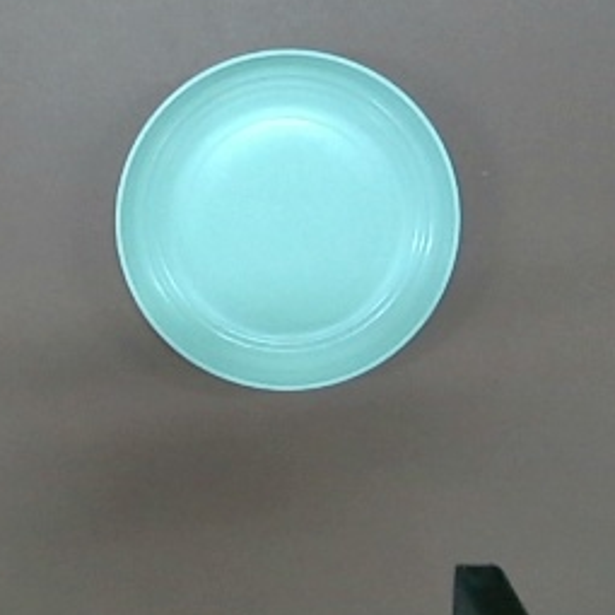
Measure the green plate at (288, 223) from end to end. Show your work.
Actual span ≈ 19.6 cm
Endpoints: (116, 220), (459, 220)
Span in pixels = 459 - 116 = 343 px
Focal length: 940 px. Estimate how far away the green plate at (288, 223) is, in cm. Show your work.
Distance = focal length × actual span / span in pixels = 940 × 19.6 / 343 = 53.7 cm
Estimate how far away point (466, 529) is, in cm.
58.7
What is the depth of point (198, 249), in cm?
55.8
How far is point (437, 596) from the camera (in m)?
0.592
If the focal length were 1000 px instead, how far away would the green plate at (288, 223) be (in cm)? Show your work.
Distance = focal length × actual span / span in pixels = 1000 × 19.6 / 343 = 57.1 cm
